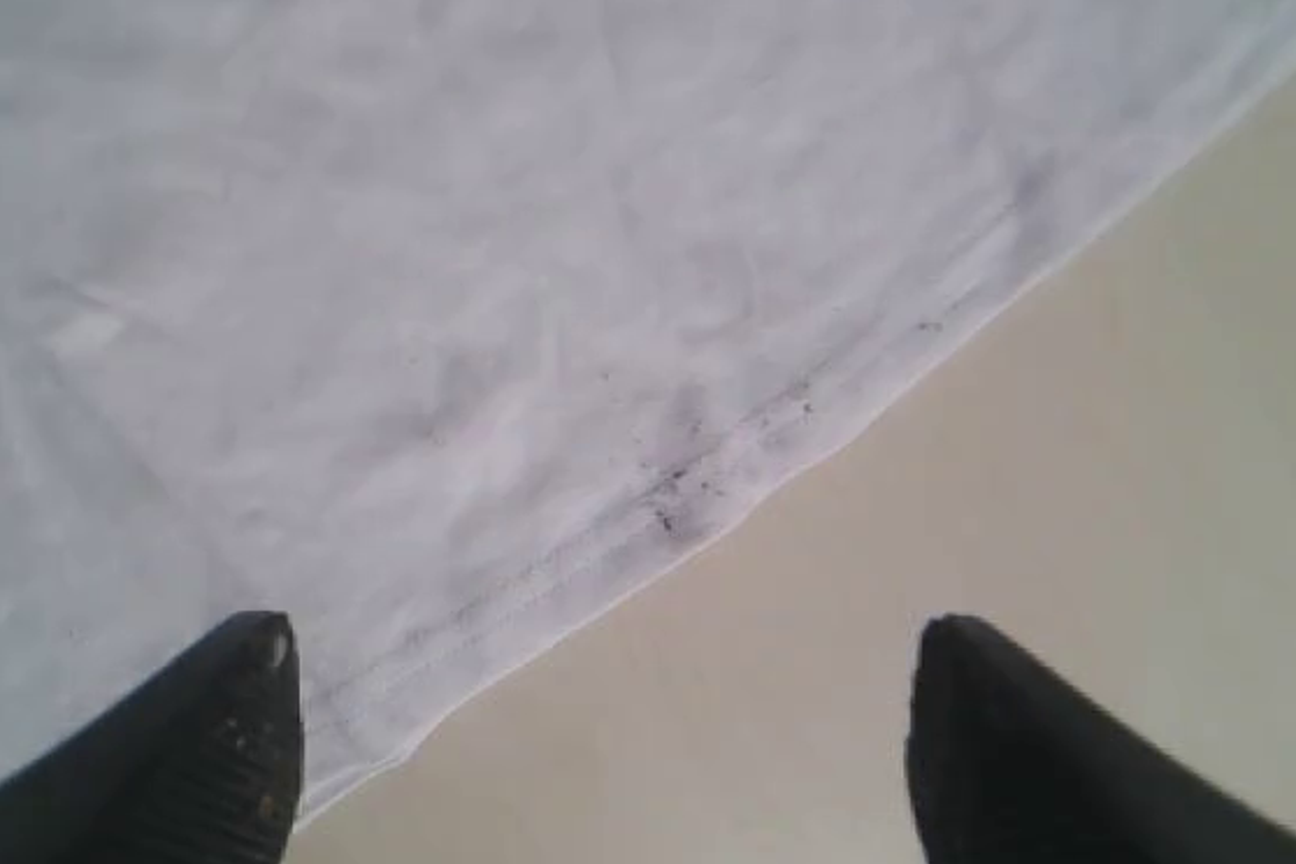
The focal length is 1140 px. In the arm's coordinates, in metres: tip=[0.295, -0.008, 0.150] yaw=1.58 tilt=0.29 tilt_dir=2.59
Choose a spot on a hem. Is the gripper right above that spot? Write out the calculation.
Hem: pixel (679, 481)
Spot straight below the gripper: (482, 431)
Offset right in the image ≈ 0.051 m
Offset up in the image ≈ -0.012 m
Image right, in the arm's axes = (cos(yaw), sin(yaw)) = (cos(1.58), sin(1.58)) = (-0.009, 1.000)
Image up, in the arm's axes = (-sin(yaw), cos(yaw)) = (-1.000, -0.009)
Move = offset right × image right + offset up × image up = 0.051 × (-0.009, 1.000) + (-0.012) × (-1.000, -0.009) = (0.012, 0.051) m
Target = tip + move = (0.295, -0.008) + (0.012, 0.051) = (0.307, 0.043) m
Length of the move = √(0.012² + 0.051²) = 0.052 m
Lined up (within 0.02 m)? 0.052 ≥ 0.02, so no
